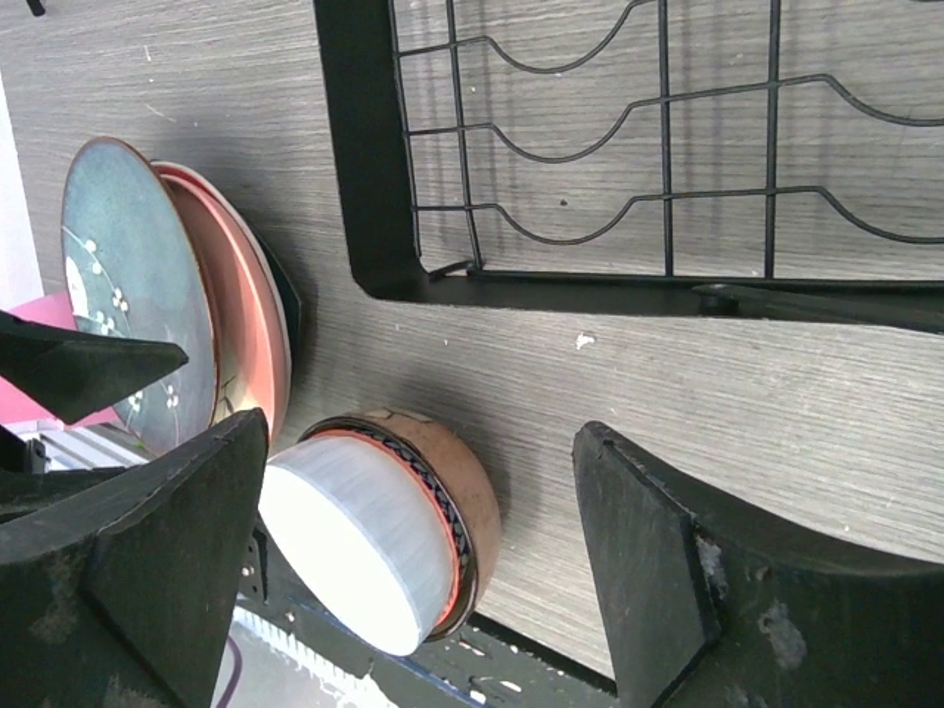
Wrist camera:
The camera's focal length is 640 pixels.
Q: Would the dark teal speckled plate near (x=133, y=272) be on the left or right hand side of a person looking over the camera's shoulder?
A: Left.
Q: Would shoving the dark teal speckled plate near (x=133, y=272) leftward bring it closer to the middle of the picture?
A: No.
